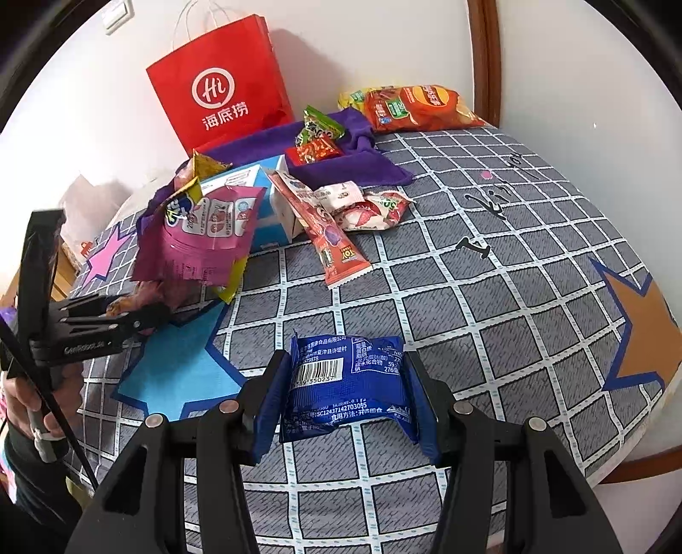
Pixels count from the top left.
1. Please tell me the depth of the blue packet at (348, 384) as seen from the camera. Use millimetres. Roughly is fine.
I'd estimate 94 mm.
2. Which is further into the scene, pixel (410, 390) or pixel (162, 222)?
Pixel (162, 222), I'd say.
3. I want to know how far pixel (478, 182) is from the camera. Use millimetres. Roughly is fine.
Depth: 251 mm.
